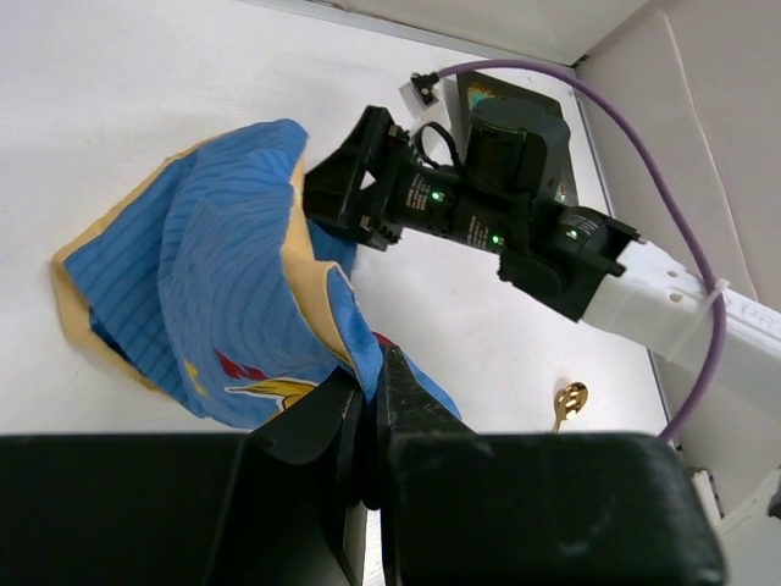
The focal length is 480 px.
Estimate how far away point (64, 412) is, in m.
0.351
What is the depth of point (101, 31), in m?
0.426
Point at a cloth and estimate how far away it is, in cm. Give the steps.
Position in the image: (139, 296)
Opposite edges: (62, 324), (356, 252)
Span in pixels = sqrt((356 - 62)^2 + (324 - 252)^2) = 303 px
Actual span: about 24.9 cm
Distance = focal length * actual span / span in pixels = 480 * 24.9 / 303 = 39.4 cm
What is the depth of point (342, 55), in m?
0.566
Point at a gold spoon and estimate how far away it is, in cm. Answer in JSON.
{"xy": [570, 399], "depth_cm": 62.9}
